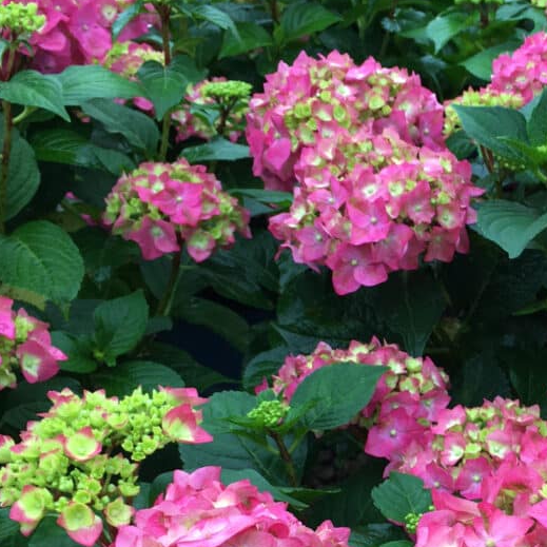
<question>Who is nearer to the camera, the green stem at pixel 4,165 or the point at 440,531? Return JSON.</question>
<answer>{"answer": "point at 440,531"}</answer>
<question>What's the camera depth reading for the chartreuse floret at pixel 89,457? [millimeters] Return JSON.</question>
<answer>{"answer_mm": 711}</answer>
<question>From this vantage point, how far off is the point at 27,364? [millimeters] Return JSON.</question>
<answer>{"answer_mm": 854}</answer>
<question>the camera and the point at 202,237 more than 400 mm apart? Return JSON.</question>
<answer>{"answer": true}</answer>
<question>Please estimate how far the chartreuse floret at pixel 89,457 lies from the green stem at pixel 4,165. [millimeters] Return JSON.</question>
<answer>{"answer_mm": 305}</answer>
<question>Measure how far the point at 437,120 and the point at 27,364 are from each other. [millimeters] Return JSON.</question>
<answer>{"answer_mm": 293}</answer>
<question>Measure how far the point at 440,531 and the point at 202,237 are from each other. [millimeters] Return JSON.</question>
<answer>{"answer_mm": 439}</answer>
